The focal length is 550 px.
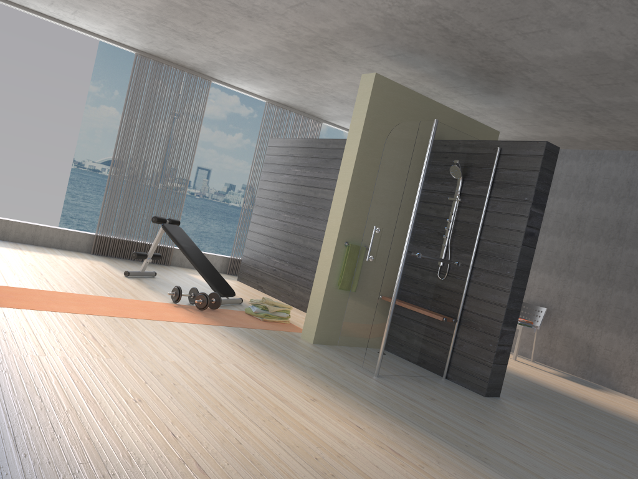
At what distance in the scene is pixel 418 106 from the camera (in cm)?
532

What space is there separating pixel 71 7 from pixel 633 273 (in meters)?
6.94

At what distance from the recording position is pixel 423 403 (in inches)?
154

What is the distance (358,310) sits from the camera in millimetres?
4649

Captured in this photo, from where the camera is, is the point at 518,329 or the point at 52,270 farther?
the point at 518,329

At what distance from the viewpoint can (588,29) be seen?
147 inches

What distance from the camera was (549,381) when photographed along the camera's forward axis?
5.90 metres

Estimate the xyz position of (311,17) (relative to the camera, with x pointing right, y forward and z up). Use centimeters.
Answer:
(-6, 468, 188)

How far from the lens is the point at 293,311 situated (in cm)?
656

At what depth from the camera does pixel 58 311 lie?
4106mm

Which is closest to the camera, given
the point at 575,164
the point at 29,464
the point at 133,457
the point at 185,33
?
the point at 29,464

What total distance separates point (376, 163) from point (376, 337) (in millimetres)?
1648

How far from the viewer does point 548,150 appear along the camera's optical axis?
451 cm

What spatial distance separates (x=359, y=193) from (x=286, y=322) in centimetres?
158

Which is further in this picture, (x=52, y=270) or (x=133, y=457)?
(x=52, y=270)

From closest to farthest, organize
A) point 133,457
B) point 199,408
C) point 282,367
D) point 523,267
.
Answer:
point 133,457
point 199,408
point 282,367
point 523,267

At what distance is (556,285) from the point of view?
702cm

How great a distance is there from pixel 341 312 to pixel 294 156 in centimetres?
298

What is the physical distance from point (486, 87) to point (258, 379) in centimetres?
369

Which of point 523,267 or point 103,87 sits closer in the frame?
point 523,267

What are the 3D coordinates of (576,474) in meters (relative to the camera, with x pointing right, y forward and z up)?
(1.48, 3.18, -1.35)

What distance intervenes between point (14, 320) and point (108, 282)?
204 cm

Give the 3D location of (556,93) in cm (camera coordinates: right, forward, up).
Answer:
(223, 518, 136)
